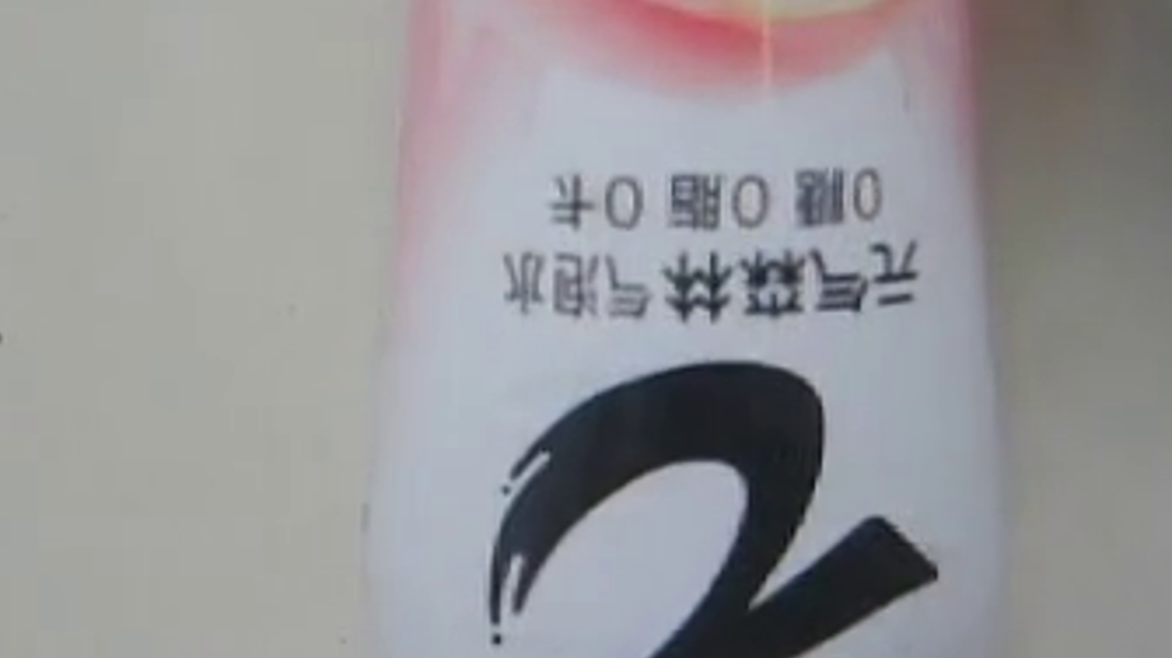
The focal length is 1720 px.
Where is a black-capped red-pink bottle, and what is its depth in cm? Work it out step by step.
Pixel: (690, 523)
Edges: (379, 451), (995, 451)
Size in the image = 995 - 379 = 616 px
Physical size ≈ 5.8 cm
Depth = focal length * physical size / size in the image = 1720 * 5.8 / 616 = 16.2 cm
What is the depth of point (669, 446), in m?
0.15
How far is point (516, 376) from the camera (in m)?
0.15
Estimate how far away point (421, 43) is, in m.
0.16
